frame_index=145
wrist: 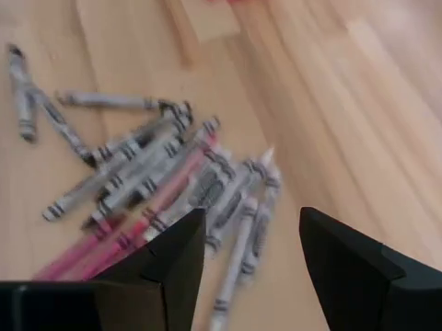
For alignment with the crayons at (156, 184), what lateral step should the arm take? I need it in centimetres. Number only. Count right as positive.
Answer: -6.0
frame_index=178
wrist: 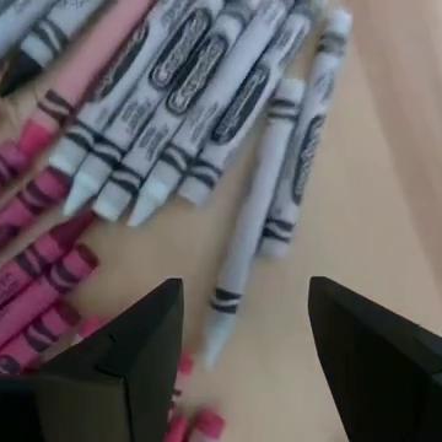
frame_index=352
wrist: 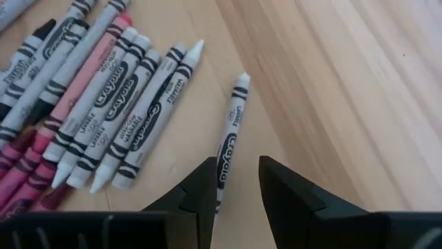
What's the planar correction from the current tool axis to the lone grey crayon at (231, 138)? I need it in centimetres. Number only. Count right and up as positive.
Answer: -0.4, 0.8
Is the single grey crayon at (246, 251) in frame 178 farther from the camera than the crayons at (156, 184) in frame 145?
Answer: No.
